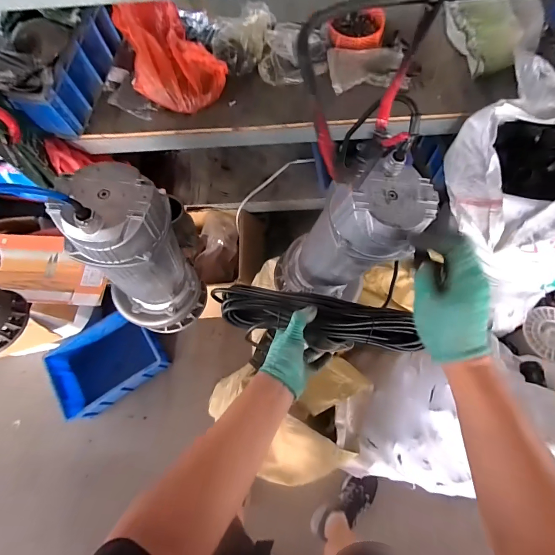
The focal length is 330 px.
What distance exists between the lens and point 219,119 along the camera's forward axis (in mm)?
906

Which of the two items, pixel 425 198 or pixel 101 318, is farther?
pixel 101 318

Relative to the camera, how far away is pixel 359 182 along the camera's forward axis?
0.38 metres

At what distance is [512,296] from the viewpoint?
1.04m

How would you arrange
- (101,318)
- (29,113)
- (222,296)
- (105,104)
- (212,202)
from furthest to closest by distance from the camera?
(101,318) → (212,202) → (105,104) → (29,113) → (222,296)

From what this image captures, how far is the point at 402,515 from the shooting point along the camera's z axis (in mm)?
1117

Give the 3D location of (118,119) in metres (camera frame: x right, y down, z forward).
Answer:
(-0.463, -0.462, 0.948)

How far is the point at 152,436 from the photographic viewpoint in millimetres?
1417

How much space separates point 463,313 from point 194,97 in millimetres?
845

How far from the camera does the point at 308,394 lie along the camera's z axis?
0.94m

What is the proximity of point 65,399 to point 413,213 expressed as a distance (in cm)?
148.0

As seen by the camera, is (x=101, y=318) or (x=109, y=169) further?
(x=101, y=318)

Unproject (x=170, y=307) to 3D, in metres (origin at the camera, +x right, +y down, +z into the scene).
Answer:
(-0.207, 0.057, 0.641)

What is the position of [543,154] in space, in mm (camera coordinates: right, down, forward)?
(648, -301, 772)

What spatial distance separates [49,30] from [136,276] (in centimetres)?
77.9

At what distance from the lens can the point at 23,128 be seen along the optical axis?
0.83 metres

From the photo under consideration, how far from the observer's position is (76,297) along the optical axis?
109.3cm

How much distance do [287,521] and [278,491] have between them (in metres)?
0.10

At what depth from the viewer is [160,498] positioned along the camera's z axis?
14.43 inches

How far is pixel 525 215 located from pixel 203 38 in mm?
977

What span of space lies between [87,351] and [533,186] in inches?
66.25

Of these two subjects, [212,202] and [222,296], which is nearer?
[222,296]

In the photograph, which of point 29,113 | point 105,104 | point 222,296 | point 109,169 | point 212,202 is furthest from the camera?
point 212,202
